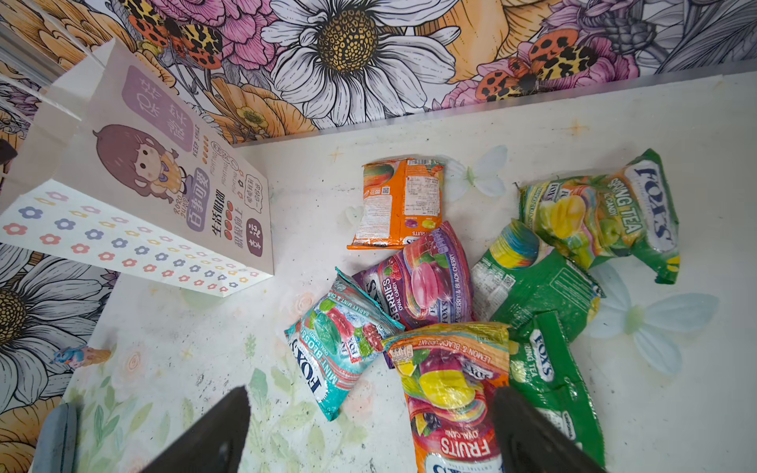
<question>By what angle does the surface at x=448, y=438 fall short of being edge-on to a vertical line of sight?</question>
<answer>54°</answer>
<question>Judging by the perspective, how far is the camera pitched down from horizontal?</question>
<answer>59°</answer>
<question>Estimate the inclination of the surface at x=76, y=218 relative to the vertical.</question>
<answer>5°</answer>
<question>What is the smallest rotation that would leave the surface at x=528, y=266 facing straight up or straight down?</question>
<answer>27°</answer>
